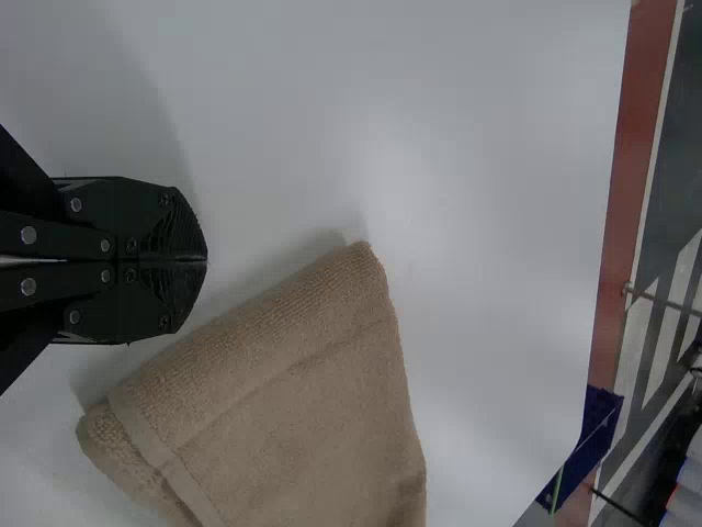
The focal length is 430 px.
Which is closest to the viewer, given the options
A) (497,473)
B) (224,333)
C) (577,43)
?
(224,333)

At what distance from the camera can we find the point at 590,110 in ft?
1.346

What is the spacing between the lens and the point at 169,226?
17.2 cm

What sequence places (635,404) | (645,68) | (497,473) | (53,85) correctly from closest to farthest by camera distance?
(53,85) < (497,473) < (645,68) < (635,404)

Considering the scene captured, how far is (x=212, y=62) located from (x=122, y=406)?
0.528 feet

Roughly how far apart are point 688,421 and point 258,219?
917.8 centimetres

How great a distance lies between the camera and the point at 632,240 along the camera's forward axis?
9.839ft

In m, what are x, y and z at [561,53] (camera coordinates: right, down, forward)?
(0.173, -0.170, 0.351)

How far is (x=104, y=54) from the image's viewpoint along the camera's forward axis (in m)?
0.168

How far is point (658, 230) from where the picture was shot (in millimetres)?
3270

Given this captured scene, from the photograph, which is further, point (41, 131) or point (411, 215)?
point (411, 215)

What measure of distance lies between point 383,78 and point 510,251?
225mm

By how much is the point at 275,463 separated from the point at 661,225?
3.922 meters

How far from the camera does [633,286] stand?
3.326m

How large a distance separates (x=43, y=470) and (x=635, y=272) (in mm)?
3851

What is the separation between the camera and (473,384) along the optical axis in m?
0.451

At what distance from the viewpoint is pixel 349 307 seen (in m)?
0.252

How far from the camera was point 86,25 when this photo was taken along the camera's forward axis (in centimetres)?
16.1

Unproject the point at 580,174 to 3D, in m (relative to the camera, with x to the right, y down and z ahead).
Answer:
(0.237, -0.088, 0.440)

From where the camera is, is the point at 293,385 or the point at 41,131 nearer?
the point at 41,131

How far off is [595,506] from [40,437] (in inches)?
262.24

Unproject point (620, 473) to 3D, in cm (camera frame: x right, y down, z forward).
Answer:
(346.4, 275.3, 546.8)

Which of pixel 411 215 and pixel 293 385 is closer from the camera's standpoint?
pixel 293 385
